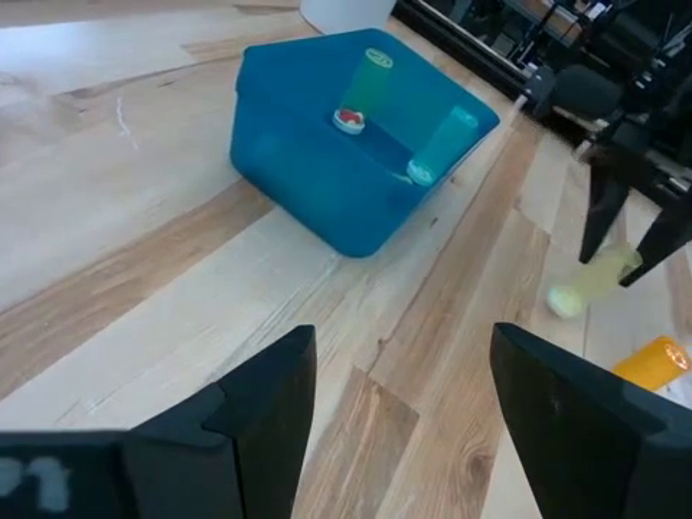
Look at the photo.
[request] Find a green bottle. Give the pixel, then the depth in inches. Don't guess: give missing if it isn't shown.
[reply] (374, 80), 14.0 inches
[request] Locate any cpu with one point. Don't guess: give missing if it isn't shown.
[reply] missing
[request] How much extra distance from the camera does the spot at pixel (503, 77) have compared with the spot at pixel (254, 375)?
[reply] Roughly 22.8 inches.
